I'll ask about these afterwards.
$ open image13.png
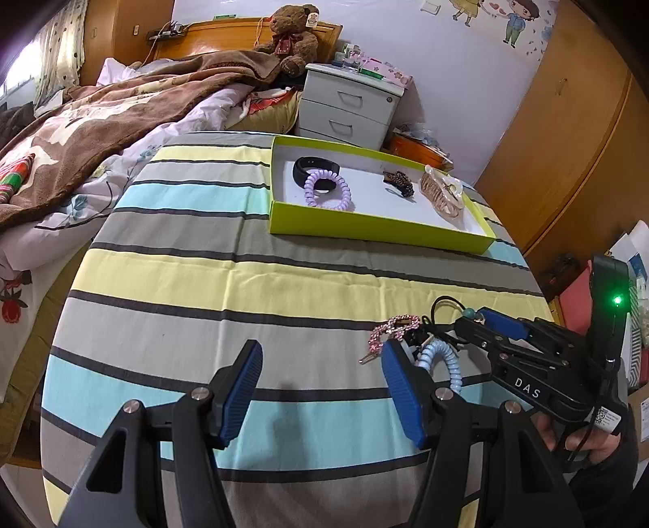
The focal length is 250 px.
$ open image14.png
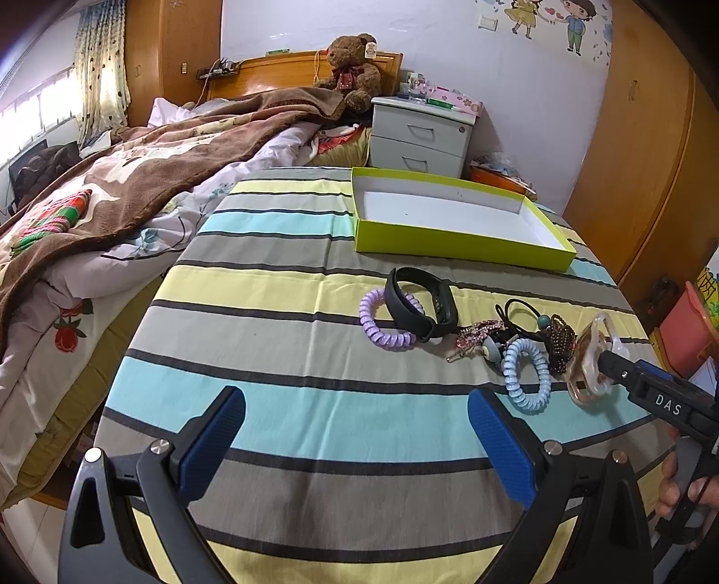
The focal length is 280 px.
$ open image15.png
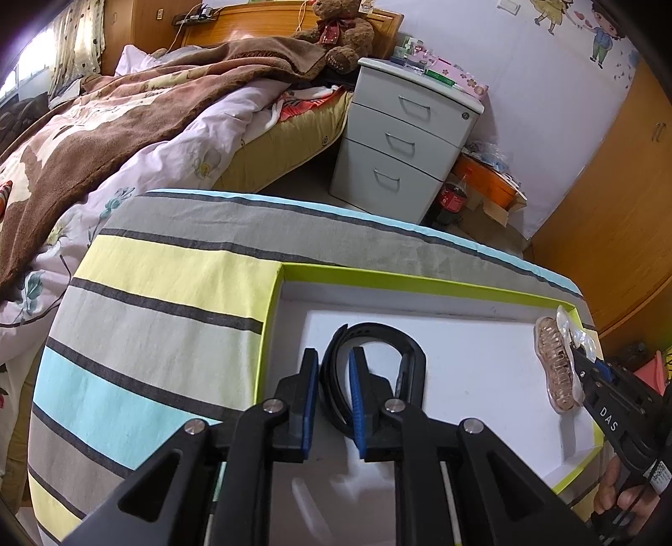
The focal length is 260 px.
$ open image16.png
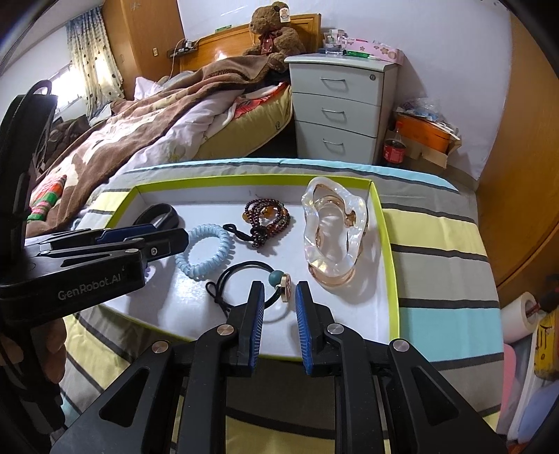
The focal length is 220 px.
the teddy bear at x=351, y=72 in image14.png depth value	89.1 centimeters
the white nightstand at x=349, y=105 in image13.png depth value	82.1 centimeters
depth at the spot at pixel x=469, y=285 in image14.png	24.0 centimeters
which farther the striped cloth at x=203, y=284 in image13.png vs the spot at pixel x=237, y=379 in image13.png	the striped cloth at x=203, y=284 in image13.png
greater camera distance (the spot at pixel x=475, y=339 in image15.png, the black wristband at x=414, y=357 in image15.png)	the spot at pixel x=475, y=339 in image15.png
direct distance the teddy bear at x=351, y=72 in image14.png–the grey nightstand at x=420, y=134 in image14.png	46.8 centimeters
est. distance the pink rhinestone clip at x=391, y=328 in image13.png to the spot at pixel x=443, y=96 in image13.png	144.0 centimeters
